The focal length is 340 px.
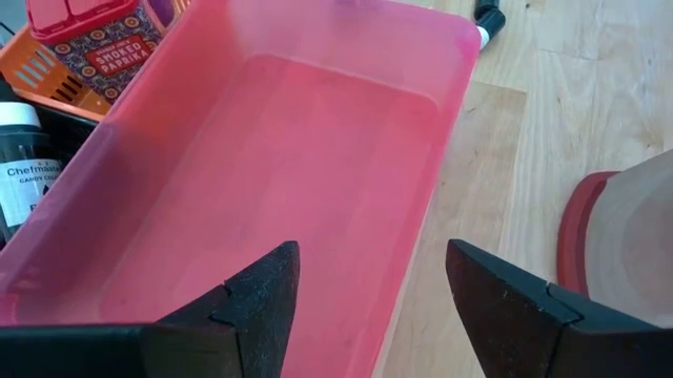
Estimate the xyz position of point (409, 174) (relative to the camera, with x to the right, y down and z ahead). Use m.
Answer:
(0.049, -0.012, 0.237)

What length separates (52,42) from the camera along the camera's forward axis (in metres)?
0.204

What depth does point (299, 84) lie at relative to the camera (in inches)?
10.73

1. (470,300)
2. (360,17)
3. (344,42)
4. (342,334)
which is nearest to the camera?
(470,300)

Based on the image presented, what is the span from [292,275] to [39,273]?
0.172m

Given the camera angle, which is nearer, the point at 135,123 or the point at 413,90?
the point at 135,123

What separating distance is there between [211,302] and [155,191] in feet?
0.671

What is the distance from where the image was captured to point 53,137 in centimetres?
22.2

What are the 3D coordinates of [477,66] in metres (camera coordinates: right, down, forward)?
(0.110, -0.100, 0.269)

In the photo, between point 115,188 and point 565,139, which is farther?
point 565,139

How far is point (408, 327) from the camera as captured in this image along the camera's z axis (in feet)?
0.660

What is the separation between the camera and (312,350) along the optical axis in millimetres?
199

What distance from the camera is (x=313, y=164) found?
24.6 cm

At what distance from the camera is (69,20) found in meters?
0.201

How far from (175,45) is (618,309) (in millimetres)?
301

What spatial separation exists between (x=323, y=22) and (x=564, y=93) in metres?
0.187

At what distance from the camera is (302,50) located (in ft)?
0.896

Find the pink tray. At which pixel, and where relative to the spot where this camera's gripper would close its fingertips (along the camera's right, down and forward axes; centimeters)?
(274, 180), offset (-5.6, -2.8, 13.4)
